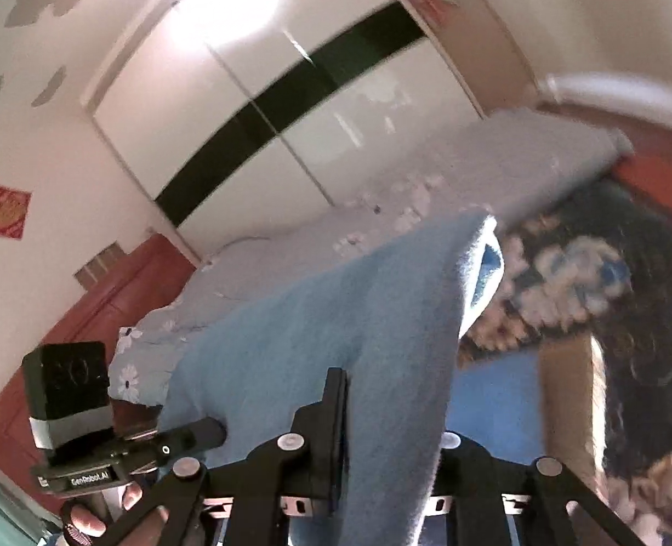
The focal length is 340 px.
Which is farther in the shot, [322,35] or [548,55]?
[548,55]

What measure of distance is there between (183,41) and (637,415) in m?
2.49

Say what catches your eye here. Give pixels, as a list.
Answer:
- black band (275, 94)

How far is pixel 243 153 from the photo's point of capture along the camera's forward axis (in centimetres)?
193.9

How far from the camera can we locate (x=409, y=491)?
0.07 m

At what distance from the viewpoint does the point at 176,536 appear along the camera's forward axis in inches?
1.80

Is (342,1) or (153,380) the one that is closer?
(153,380)

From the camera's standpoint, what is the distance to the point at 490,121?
48.47 inches

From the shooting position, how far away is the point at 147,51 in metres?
1.65

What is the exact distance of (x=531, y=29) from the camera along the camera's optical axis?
2.03 metres

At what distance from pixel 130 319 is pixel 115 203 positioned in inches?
36.94

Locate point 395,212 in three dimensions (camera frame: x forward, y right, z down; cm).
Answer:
(104.5, 18.6, -19.1)

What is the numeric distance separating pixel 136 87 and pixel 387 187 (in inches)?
74.83

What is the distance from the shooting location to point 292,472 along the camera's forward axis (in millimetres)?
74

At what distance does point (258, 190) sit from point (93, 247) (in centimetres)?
111.5

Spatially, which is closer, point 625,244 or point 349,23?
point 625,244

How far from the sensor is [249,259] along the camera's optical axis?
1.76 metres

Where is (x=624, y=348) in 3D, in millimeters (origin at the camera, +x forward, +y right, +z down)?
(283, 339, 84)
